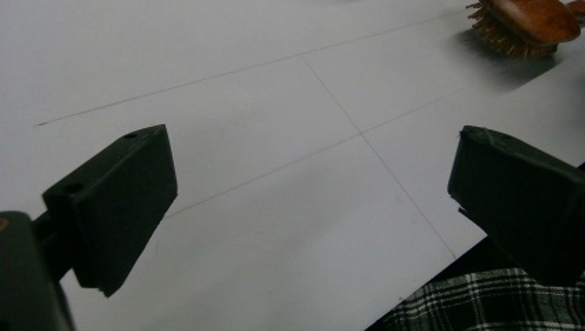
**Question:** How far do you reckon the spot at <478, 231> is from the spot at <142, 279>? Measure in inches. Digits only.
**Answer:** 8.4

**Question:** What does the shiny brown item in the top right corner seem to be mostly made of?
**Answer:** Polished wood

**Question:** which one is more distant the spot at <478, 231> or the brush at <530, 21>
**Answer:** brush at <530, 21>

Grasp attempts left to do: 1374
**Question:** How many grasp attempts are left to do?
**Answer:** There are 1374 grasp attempts left to do.

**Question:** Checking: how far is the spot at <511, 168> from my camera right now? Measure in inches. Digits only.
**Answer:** 2.9

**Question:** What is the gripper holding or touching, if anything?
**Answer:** Nothing, its jaws are empty

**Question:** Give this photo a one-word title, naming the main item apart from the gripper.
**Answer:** Brush

